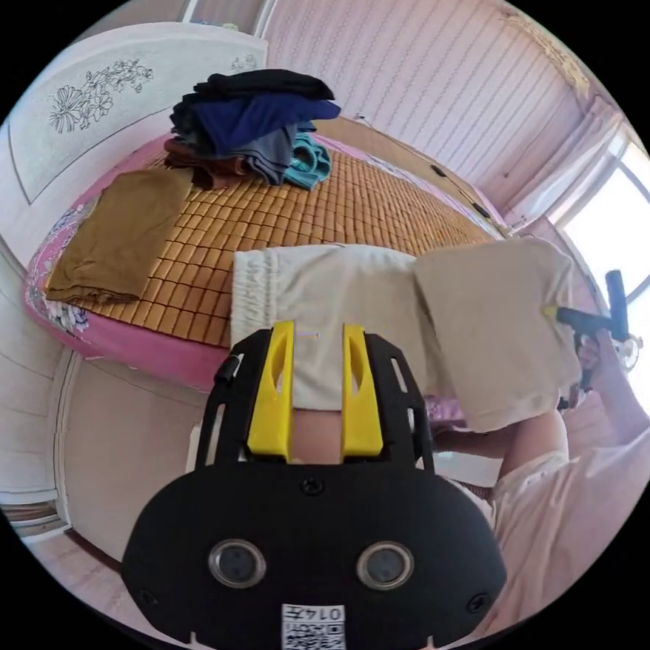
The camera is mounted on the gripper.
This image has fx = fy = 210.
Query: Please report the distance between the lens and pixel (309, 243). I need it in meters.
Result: 0.409 m
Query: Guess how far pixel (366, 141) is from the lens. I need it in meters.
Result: 1.009 m
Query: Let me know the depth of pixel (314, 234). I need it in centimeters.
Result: 42.5 cm
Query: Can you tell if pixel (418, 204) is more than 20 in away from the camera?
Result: yes
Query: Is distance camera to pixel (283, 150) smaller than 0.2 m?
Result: no
